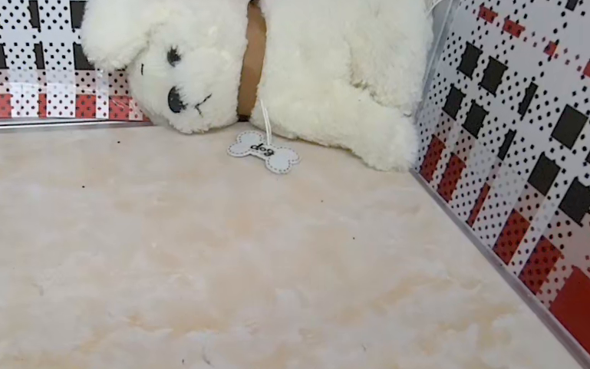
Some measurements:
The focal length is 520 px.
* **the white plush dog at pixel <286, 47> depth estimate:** 16.3 in
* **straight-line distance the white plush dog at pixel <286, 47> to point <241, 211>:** 5.0 in
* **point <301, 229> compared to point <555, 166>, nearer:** point <301, 229>
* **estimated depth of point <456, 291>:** 13.3 in
